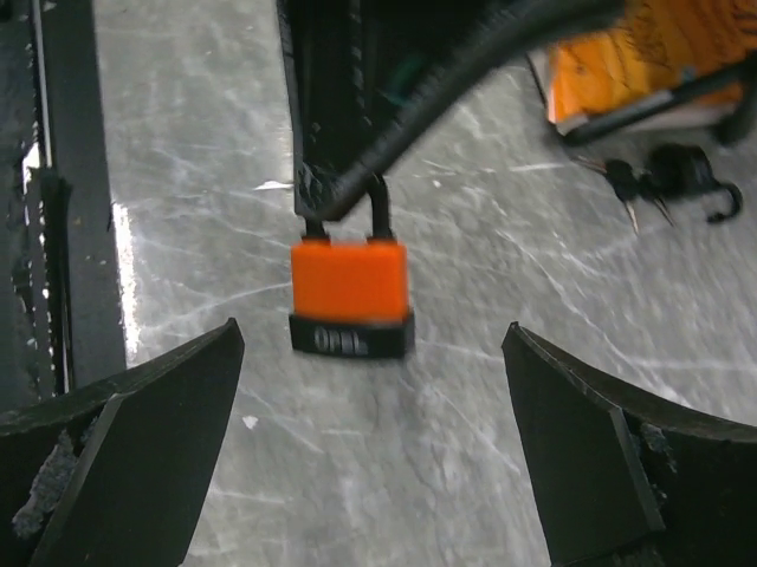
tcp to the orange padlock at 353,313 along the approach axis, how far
13 mm
